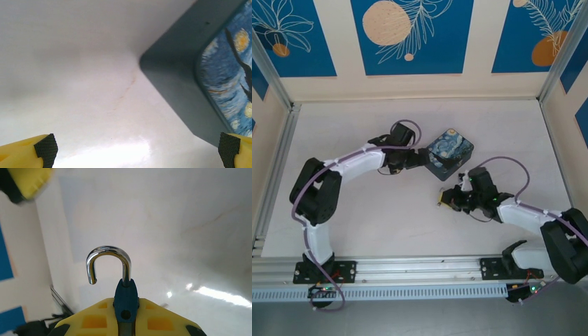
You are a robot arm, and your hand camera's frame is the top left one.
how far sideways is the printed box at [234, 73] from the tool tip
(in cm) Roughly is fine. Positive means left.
-6
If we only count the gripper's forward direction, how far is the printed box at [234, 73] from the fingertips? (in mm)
21
